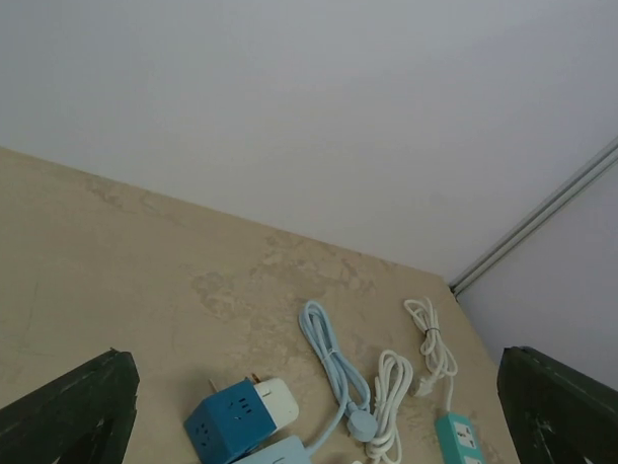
Of the white adapter at pixel <275, 402> and the dark blue cube socket at pixel <221, 426>, nearest the camera position is the dark blue cube socket.
The actual distance between the white adapter at pixel <275, 402> and the spot at <342, 434> is close to 4.3 inches.
The spot at <27, 40> appears at a camera distance of 17.7 inches.
The spot at <499, 75> sits 24.5 inches from the camera.
Along the camera's viewing axis, the spot at <310, 356> is 22.4 inches out.
The spot at <342, 434> appears at a camera distance of 19.8 inches.
The distance separating the dark blue cube socket at pixel <221, 426> and the spot at <310, 356> is roughly 8.6 inches.
